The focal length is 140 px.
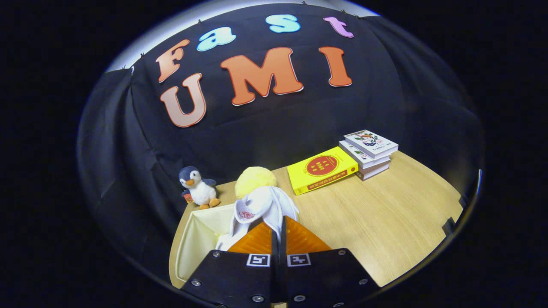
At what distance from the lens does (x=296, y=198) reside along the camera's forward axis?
1.612 feet

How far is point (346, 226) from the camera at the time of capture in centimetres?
31.8

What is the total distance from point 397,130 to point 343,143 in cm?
56.2

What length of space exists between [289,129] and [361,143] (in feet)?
1.192

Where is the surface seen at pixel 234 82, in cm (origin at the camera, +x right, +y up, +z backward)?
(-20.9, 42.2, -55.0)

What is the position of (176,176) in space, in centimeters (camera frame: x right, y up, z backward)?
(-72.8, -14.0, -80.3)

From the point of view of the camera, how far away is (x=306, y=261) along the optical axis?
0.060 meters

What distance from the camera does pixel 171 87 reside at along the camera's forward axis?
51.5 centimetres

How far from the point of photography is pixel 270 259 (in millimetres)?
64

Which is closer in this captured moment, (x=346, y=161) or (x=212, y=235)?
(x=212, y=235)

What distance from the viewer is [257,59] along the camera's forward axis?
499 millimetres

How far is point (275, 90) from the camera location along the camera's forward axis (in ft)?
1.944

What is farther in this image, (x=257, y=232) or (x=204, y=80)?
(x=204, y=80)

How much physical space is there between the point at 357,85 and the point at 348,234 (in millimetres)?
829

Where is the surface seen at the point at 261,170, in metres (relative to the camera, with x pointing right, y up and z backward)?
(-0.064, -0.047, -0.516)

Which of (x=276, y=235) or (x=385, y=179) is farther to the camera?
(x=385, y=179)

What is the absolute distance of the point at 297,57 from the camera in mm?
513

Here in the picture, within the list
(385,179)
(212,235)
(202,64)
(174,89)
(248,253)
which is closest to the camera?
(248,253)

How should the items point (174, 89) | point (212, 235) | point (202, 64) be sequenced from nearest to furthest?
point (212, 235), point (202, 64), point (174, 89)

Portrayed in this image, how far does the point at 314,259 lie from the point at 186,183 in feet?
1.923

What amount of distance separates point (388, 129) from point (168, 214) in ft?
5.661

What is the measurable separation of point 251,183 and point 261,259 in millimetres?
416

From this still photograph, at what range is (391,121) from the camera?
690 millimetres
